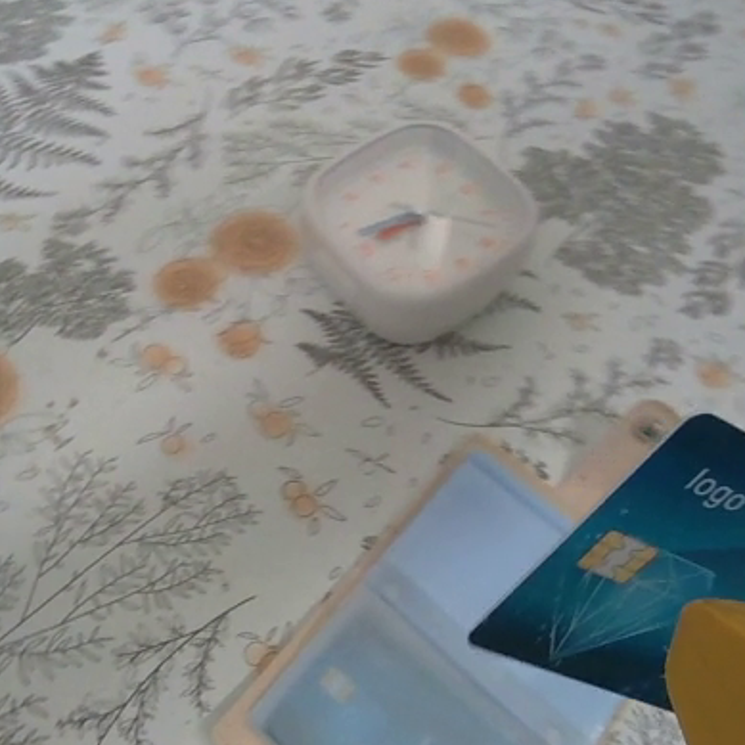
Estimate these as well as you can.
Treating the image as a 2D array with row 0 at the bottom, is the dark blue card near <680, 565> in a lower-numbered row than the white square clock near <420, 253>? Format: JSON
Answer: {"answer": "yes"}
In the camera's view, which way, right or left, should the dark blue card near <680, 565> be pushed to move it away from the gripper? Format: JSON
Answer: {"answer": "right"}
